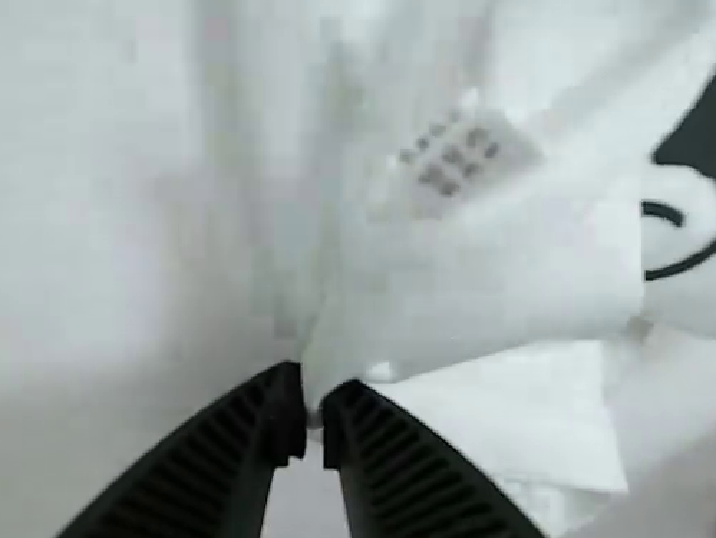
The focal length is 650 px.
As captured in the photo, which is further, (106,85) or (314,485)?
(314,485)

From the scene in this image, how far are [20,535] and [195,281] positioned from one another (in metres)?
0.080

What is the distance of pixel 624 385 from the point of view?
0.598 ft

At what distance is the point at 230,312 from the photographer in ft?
0.452

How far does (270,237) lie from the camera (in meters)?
0.133

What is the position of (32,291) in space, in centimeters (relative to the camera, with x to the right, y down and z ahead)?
(-6.3, 0.4, 12.3)

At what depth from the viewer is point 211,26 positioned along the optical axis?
0.368 feet

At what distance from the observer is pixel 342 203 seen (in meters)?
0.131

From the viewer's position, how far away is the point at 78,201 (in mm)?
118

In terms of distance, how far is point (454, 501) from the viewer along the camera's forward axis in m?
0.095

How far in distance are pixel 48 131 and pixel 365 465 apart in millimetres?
78

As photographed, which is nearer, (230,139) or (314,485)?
(230,139)

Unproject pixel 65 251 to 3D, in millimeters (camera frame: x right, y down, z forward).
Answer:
(-55, -3, 121)

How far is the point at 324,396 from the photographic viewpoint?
0.130 m

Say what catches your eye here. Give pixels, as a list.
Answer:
- white shirt [487, 279]

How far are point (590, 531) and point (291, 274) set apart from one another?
0.466 feet

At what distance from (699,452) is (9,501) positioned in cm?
19.4
